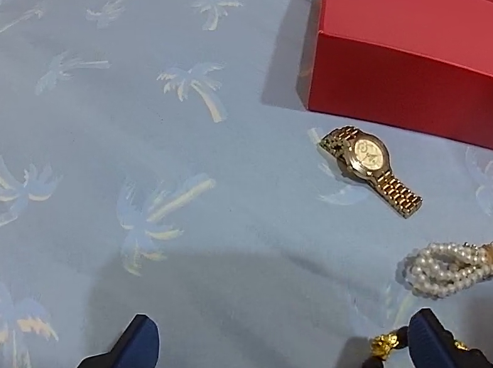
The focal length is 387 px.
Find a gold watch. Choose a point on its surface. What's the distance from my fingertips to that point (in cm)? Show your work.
Where the fingertips would meet: at (279, 311), depth ~ 13.1 cm
Gold watch: at (372, 169), depth ~ 17.0 cm
Ahead = object depth - fingertip depth = 17.0 - 13.1 = 3.9 cm
Right of the fingertips ~ 4.1 cm
Down from the fingertips ~ -5.3 cm
Distance = sqrt(ahead**2 + right**2 + down**2) = sqrt(3.9**2 + 4.1**2 + (-5.3)**2) = 7.8 cm
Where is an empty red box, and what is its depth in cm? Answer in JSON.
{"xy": [469, 98], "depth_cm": 17.3}
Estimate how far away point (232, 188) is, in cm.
16.9
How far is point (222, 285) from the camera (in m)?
0.14
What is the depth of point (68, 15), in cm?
25.1
